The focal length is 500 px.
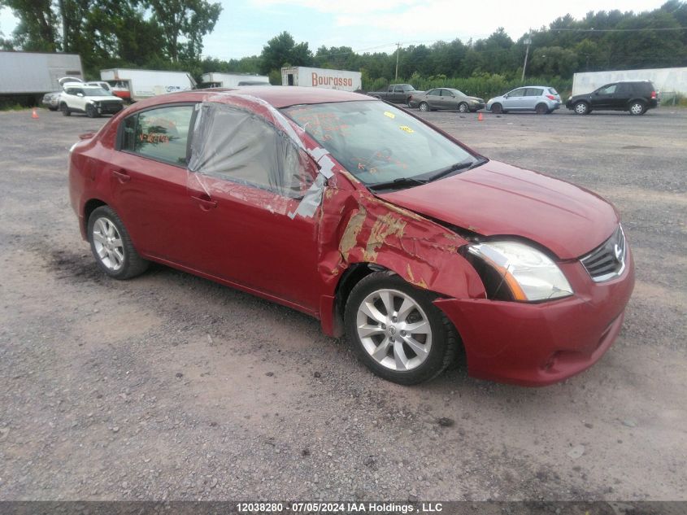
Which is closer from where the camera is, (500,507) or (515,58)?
(500,507)

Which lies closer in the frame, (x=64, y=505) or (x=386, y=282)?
(x=64, y=505)

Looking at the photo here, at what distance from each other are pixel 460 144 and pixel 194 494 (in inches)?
126

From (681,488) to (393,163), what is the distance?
231cm

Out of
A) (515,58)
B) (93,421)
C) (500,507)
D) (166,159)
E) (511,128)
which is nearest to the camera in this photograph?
(500,507)

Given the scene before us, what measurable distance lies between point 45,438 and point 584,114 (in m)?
27.0

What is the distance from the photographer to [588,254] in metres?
2.65

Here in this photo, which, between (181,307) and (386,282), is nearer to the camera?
(386,282)

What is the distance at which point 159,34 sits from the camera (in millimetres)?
58062

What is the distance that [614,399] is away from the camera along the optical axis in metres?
2.86

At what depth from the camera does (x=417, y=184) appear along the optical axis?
3.12m

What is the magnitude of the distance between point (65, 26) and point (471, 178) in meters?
60.6

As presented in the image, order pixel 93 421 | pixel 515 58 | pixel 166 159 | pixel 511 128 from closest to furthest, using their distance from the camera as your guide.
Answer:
pixel 93 421
pixel 166 159
pixel 511 128
pixel 515 58

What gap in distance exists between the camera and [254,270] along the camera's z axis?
3432 mm

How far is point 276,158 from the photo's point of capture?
3262 mm

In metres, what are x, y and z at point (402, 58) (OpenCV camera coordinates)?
(9.28, -31.59, 79.69)

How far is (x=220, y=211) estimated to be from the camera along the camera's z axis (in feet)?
11.3

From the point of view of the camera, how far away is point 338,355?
11.1 ft

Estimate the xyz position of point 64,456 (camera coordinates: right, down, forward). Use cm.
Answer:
(-138, 99, 249)

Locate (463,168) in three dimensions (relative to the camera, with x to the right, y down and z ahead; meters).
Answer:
(0.86, -0.63, 3.60)

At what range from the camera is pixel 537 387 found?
2854 millimetres

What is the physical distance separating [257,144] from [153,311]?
1.65 meters

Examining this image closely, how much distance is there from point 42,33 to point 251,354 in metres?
60.6
